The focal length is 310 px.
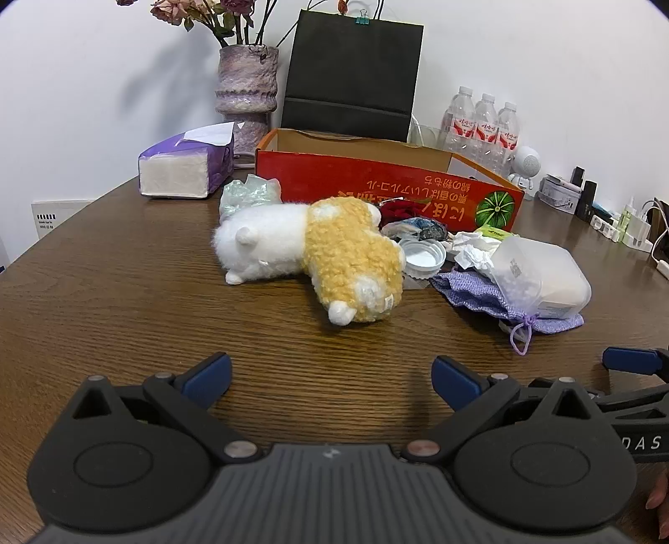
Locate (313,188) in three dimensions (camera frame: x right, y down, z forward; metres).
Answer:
(-0.019, -0.097, 0.317)

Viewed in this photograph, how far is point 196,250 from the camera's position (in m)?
0.25

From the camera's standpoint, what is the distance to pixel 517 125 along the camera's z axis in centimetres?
59.4

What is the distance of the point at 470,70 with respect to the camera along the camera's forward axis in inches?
22.45

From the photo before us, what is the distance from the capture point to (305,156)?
29.5 cm

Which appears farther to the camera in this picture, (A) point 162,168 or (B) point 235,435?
(A) point 162,168

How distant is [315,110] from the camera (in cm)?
55.1

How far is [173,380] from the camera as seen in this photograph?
0.311 feet

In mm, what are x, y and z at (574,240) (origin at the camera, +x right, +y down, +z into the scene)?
(458, -78, 457)

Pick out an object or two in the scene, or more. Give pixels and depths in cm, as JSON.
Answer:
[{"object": "black paper bag", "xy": [351, 75], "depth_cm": 51.5}, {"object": "open red cardboard box", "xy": [376, 184], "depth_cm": 31.8}, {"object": "white jar lid", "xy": [422, 255], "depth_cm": 24.6}, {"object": "tissue pack", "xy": [184, 168], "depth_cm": 33.2}, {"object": "purple drawstring pouch", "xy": [473, 293], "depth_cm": 21.6}]

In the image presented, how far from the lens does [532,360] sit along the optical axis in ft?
0.60

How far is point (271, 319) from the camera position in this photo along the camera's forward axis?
0.19m

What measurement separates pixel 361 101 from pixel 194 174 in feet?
1.24

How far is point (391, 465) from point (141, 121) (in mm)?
910

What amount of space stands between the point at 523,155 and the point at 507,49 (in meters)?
0.29

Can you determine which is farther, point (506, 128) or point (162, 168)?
point (506, 128)

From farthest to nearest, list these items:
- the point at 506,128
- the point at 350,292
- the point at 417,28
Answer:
the point at 506,128, the point at 417,28, the point at 350,292

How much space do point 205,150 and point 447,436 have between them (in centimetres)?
36.9
